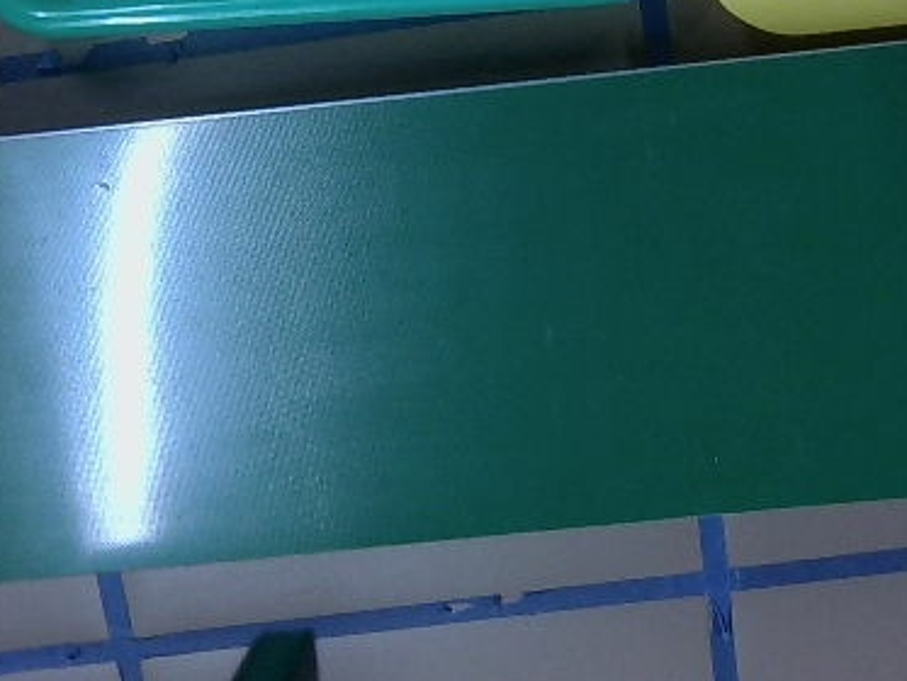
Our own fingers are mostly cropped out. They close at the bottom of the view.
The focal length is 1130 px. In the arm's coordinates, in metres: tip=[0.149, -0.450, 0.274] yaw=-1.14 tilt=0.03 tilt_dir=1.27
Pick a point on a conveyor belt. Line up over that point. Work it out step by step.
Conveyor belt: at (567, 314)
Spot straight below the gripper: (625, 361)
Offset right in the image ~ -0.018 m
Offset up in the image ~ 0.016 m
Image right, in the arm's axes = (cos(yaw), sin(yaw)) = (cos(-1.14), sin(-1.14)) = (0.418, -0.909)
Image up, in the arm's axes = (-sin(yaw), cos(yaw)) = (0.909, 0.418)
Move = offset right * image right + offset up * image up = -0.018 * (0.418, -0.909) + 0.016 * (0.909, 0.418) = (0.007, 0.023) m
Target = tip + move = (0.149, -0.450) + (0.007, 0.023) = (0.156, -0.427) m
Length of the move = sqrt(0.007**2 + 0.023**2) = 0.024 m
Already lined up (within 0.02 m)? 0.024 >= 0.02, so no
